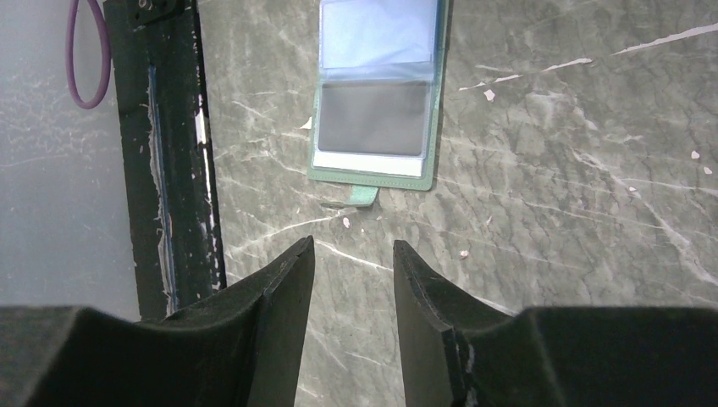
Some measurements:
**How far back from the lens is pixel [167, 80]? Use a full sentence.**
Pixel [167, 80] is at a depth of 37.3 centimetres.

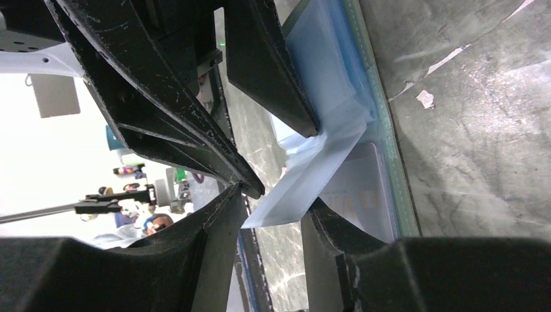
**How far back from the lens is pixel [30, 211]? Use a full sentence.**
Pixel [30, 211] is at a depth of 235.5 centimetres.

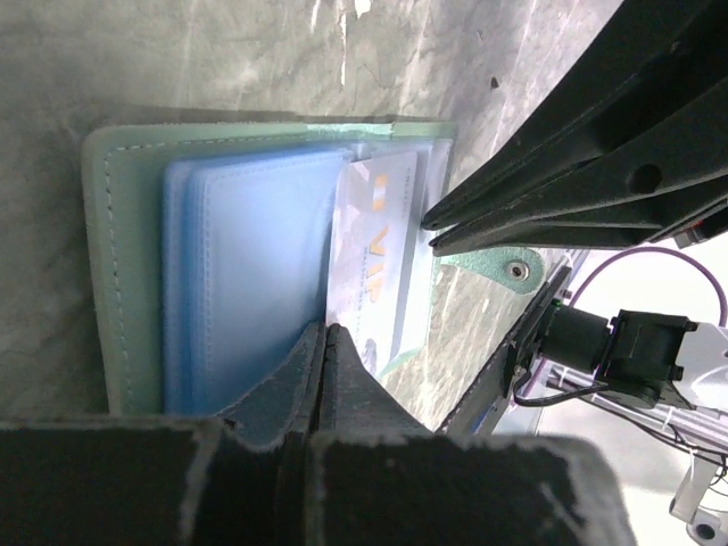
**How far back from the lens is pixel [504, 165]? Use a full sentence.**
Pixel [504, 165] is at a depth of 16.6 centimetres.

